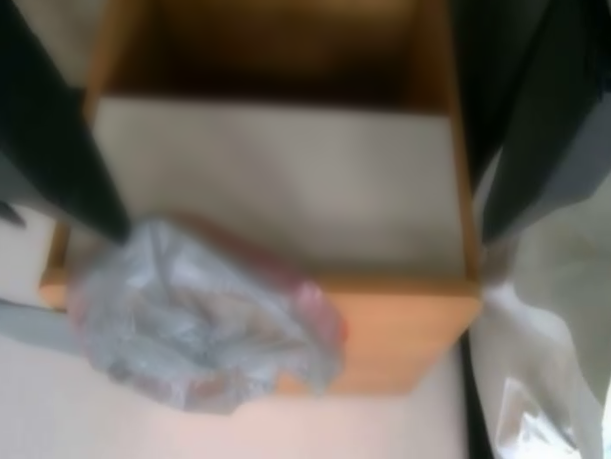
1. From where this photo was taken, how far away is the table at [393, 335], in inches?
17.4 inches.
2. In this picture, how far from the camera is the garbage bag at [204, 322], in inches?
14.4 inches.
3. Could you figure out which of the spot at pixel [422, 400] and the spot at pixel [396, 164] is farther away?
The spot at pixel [422, 400].
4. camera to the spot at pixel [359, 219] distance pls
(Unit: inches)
15.7 inches.
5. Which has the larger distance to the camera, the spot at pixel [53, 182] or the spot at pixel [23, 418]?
The spot at pixel [23, 418].
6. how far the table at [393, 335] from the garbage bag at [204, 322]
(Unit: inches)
7.6 inches.
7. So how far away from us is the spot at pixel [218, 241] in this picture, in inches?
13.0 inches.
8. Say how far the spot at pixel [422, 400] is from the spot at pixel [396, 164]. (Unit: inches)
14.2 inches.
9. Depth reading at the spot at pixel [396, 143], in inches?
17.0 inches.
